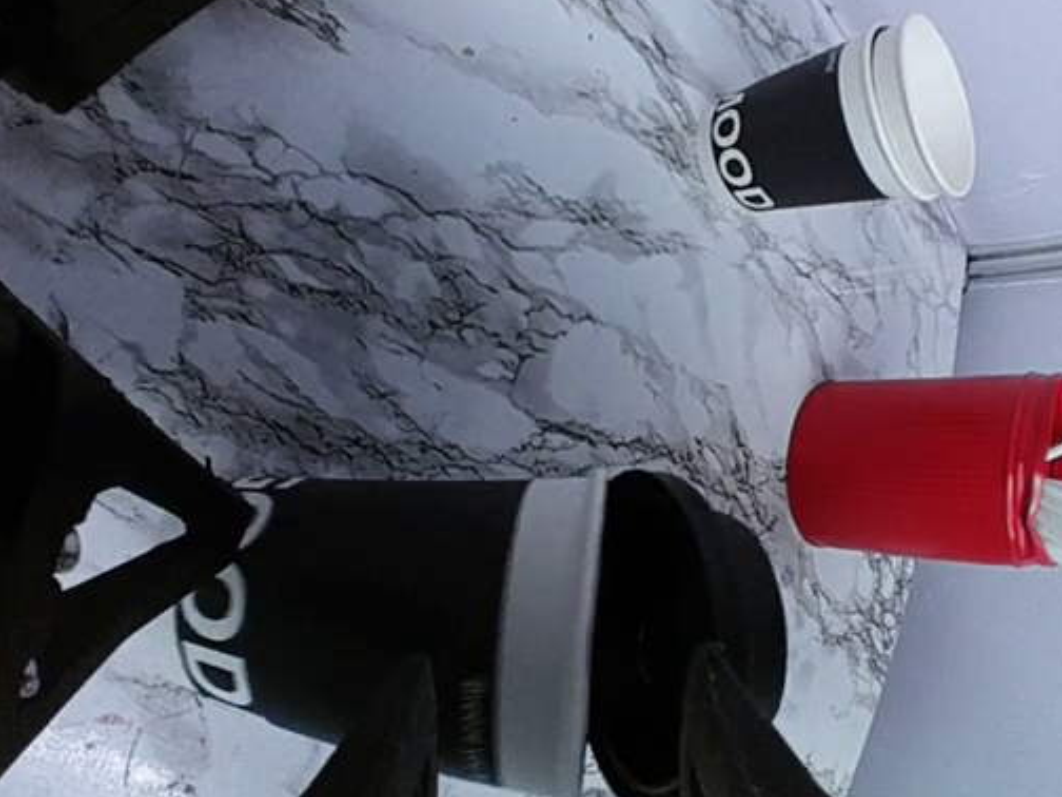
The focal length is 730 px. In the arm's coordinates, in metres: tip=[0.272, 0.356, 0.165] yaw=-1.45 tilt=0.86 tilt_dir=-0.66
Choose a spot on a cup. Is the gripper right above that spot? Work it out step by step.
Cup: pixel (928, 467)
Going straight down, the gripper lands at: (252, 532)
Gap right in the image ≈ 0.304 m
Gap up in the image ≈ 0.002 m
Image right, in the arm's axes = (cos(yaw), sin(yaw)) = (cos(-1.45), sin(-1.45)) = (0.121, -0.993)
Image up, in the arm's axes = (-sin(yaw), cos(yaw)) = (0.993, 0.121)
Move = gap right × image right + gap up × image up = 0.304 × (0.121, -0.993) + 0.002 × (0.993, 0.121) = (0.039, -0.302) m
Goal = tip + move = (0.272, 0.356) + (0.039, -0.302) = (0.311, 0.054) m
Distance to move = √(0.039² + (-0.302)²) = 0.305 m
Lined up (within 0.02 m)? 0.305 ≥ 0.02, so no
